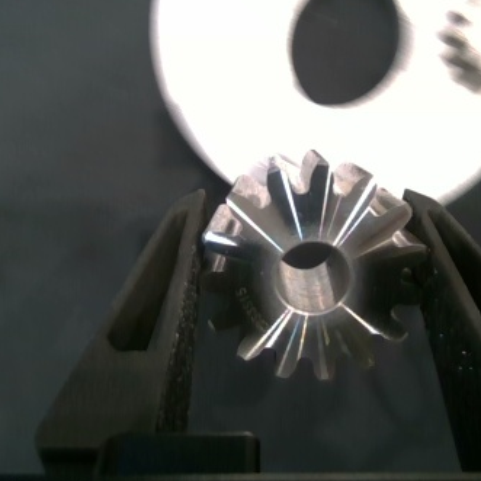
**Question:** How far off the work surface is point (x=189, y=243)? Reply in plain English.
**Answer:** Its height is 94 millimeters.

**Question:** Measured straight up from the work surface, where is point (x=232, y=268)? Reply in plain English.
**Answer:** It's 90 millimeters up.

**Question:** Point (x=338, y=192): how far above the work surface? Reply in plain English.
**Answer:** Its height is 89 millimeters.

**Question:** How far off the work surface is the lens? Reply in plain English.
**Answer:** It's 190 millimeters up.

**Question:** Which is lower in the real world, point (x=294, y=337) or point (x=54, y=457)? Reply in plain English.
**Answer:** It's point (x=294, y=337).

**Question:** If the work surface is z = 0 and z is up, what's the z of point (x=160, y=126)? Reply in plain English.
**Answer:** It's 0 millimeters up.

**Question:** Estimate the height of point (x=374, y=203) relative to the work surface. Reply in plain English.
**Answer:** Its height is 87 millimeters.

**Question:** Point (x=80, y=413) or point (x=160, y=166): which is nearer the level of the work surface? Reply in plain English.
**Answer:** Point (x=160, y=166) is lower.

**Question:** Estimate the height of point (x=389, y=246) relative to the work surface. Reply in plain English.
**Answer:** It's 91 millimeters up.

